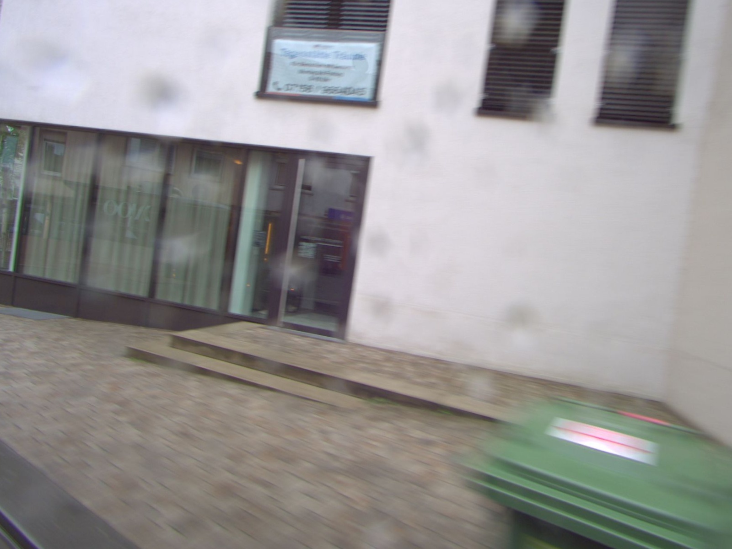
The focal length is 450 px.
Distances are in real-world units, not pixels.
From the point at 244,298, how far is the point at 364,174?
2.88m

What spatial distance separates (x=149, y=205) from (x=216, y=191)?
1.35 m

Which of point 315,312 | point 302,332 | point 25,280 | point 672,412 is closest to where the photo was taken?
point 672,412

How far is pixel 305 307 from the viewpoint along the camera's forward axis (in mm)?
10898

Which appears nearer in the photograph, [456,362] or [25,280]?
[456,362]

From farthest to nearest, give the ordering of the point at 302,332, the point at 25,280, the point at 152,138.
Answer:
the point at 25,280 → the point at 152,138 → the point at 302,332

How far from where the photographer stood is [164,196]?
7.90 meters

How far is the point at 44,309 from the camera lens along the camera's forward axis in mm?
8552

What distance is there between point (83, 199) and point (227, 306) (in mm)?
3738

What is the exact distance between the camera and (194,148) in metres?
8.28

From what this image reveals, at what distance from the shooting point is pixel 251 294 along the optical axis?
7.99 metres

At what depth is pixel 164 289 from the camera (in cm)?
841

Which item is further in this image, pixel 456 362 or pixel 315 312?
pixel 315 312

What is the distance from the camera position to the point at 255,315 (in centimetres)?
847

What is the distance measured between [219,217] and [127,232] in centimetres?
190

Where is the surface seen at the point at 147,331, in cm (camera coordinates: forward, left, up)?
(757, 354, -89)

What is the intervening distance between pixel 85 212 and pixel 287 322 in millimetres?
4376

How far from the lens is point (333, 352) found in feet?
19.7

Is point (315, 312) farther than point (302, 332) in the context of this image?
Yes

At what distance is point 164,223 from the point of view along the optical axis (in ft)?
26.1

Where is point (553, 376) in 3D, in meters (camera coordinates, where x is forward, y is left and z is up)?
(6.05, -2.59, -1.36)

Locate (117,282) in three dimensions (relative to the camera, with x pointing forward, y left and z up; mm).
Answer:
(8601, 4537, -144)

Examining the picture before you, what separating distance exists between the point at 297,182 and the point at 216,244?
77.4 inches
